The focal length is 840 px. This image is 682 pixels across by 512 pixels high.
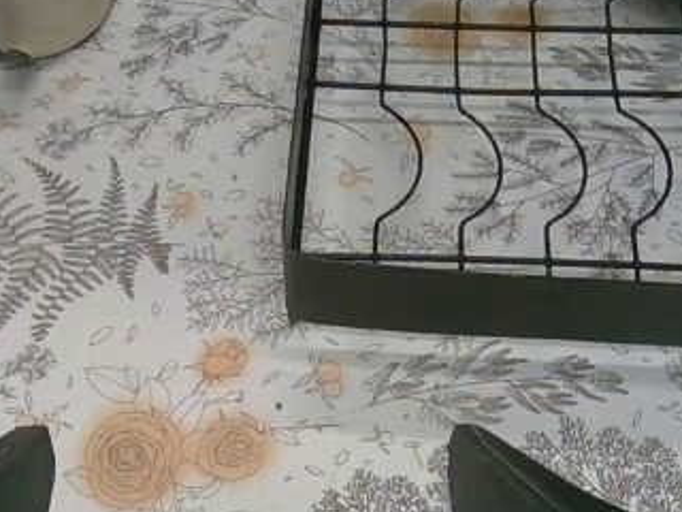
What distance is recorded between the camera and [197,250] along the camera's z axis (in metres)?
0.380

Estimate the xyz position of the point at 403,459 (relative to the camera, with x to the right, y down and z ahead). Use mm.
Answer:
(25, 82, 336)

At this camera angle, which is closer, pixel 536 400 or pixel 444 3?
pixel 536 400

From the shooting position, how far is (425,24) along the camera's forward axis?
430 millimetres

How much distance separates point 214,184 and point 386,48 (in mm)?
109

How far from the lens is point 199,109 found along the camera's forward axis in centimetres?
41.9

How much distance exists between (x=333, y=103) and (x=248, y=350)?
0.135 metres

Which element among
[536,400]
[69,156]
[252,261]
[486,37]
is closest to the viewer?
[536,400]

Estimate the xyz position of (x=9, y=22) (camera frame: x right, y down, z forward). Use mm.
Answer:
(-158, -111, 394)

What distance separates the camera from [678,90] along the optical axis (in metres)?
0.420

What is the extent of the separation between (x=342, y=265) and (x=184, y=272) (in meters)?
0.104

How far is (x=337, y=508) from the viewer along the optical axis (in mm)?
325

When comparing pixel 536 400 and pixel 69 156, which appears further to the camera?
pixel 69 156

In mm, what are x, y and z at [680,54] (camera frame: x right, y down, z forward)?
(161, -95, 428)

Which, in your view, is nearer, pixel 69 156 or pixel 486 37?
pixel 69 156

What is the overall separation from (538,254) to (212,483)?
0.567 feet

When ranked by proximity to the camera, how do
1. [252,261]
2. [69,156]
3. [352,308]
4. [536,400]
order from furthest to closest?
[69,156] → [252,261] → [536,400] → [352,308]

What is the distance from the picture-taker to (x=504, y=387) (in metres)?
0.354

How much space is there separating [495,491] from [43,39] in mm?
369

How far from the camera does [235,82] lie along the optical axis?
42.8cm

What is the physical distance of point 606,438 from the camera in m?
0.345

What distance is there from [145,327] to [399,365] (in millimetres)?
111

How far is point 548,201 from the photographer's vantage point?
393 mm
